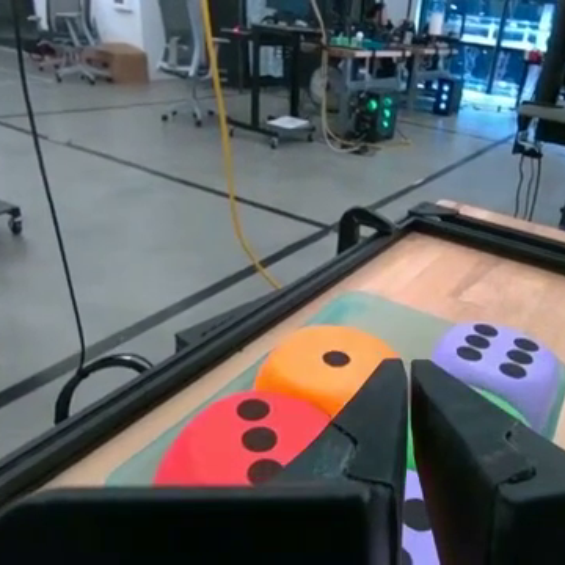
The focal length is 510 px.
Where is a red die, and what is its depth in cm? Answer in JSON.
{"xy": [253, 430], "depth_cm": 25.7}
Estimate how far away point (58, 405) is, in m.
1.28
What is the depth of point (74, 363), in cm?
174.2
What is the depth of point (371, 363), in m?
0.32
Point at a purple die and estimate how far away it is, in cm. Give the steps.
Position in the image: (487, 353)
Opposite edges: (450, 330), (556, 400)
Apparent span = sqrt((556 - 450)^2 + (400 - 330)^2) = 127 px
Real span ≈ 8.2 cm
Depth = focal length * real span / apparent span = 510 * 8.2 / 127 = 32.9 cm
